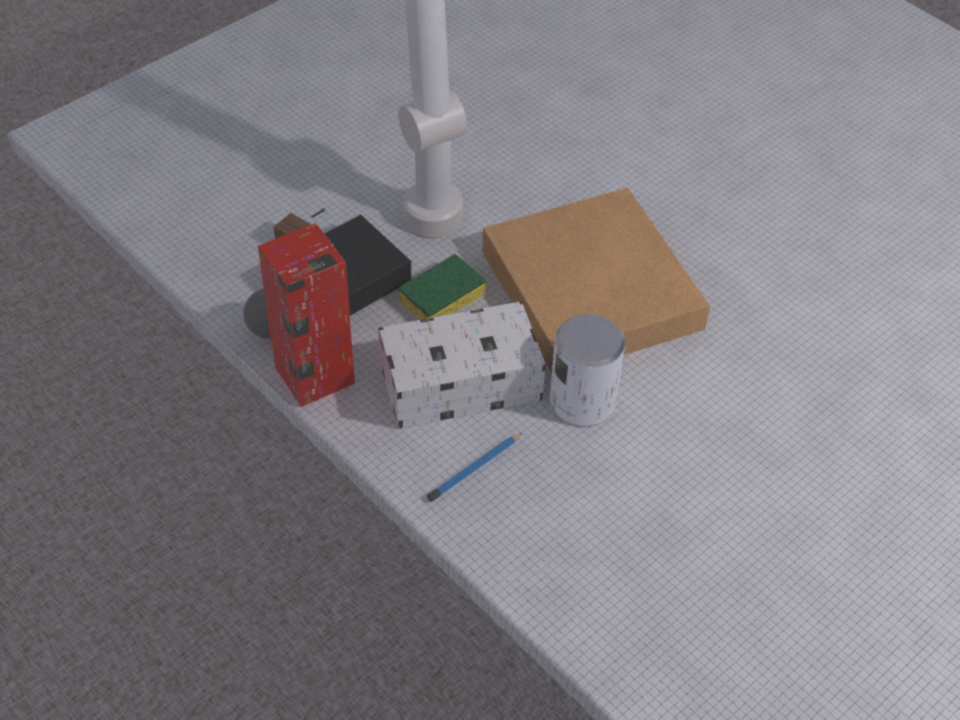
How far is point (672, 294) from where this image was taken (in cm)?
162.1

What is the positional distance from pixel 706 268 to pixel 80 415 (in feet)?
4.283

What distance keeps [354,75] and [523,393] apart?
61.1 centimetres

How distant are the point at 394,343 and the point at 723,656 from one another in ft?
1.574

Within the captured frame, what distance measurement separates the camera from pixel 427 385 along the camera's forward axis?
1498mm

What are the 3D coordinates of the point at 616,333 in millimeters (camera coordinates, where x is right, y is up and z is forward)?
(145, 28, 1491)

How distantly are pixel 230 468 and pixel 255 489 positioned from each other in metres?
0.065

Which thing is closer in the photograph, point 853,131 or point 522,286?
point 522,286

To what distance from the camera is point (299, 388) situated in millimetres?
1532

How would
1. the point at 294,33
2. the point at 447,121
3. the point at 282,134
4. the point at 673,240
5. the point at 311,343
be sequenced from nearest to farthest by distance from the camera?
the point at 311,343 → the point at 447,121 → the point at 673,240 → the point at 282,134 → the point at 294,33

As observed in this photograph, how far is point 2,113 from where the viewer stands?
10.012ft

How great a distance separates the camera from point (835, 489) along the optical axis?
4.927 ft

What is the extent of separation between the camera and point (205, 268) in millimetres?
1691

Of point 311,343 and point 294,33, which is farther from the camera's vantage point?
point 294,33

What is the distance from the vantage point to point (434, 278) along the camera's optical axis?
1.652 metres

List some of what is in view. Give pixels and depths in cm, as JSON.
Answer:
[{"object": "box", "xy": [308, 313], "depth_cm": 145.4}]

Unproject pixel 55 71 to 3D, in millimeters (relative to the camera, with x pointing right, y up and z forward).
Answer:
(-949, 645, 3146)

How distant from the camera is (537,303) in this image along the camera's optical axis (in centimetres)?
160.8
